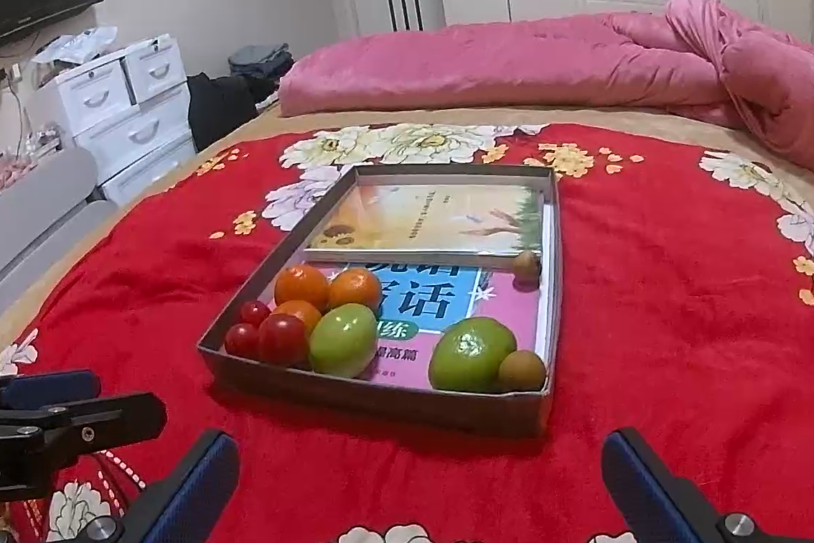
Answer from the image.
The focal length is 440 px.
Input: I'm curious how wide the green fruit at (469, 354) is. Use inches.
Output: 1.5 inches
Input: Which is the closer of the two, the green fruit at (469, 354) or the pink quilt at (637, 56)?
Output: the green fruit
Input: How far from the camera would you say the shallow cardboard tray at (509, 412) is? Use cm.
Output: 21.7 centimeters
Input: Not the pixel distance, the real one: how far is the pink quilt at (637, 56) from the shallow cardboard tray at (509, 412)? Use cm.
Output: 76.5 centimeters
